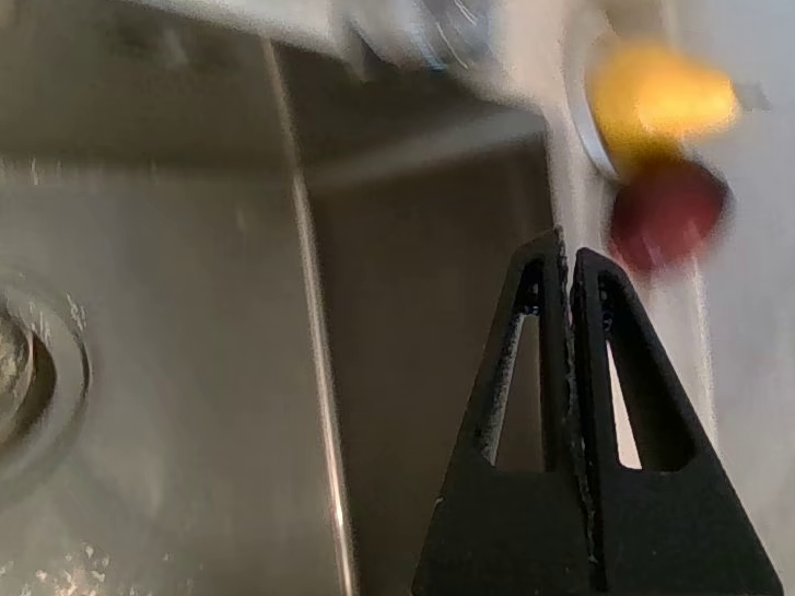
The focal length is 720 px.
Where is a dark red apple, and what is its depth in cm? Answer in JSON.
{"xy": [673, 202], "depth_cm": 47.9}
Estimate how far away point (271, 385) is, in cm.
53.1
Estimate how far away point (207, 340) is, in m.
0.484
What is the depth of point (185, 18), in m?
0.256
